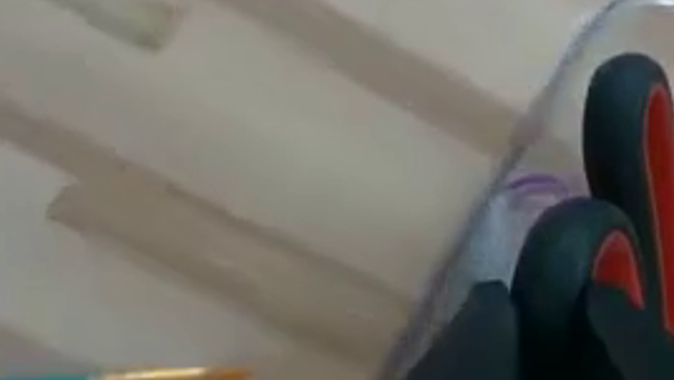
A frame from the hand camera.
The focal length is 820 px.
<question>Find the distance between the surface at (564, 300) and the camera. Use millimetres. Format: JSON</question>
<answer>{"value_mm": 98}</answer>
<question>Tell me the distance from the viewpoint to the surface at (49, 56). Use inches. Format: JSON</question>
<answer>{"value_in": 10.3}</answer>
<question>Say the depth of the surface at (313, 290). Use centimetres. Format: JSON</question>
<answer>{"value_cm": 24.9}</answer>
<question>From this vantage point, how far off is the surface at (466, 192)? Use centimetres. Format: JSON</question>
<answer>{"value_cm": 26.1}</answer>
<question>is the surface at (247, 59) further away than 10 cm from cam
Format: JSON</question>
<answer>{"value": true}</answer>
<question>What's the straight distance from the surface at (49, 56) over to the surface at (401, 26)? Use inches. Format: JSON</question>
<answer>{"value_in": 4.2}</answer>
